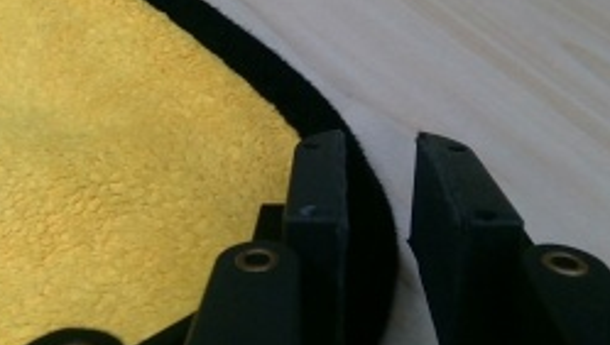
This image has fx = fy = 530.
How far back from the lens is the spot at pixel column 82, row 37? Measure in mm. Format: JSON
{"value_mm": 127}
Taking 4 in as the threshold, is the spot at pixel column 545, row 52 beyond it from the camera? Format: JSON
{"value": true}
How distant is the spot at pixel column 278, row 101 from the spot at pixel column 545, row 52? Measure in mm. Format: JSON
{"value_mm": 77}
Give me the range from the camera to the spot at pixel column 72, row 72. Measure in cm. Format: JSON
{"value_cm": 12.3}
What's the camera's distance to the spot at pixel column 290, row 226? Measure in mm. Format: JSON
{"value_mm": 73}
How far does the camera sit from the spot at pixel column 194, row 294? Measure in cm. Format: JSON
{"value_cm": 10.5}
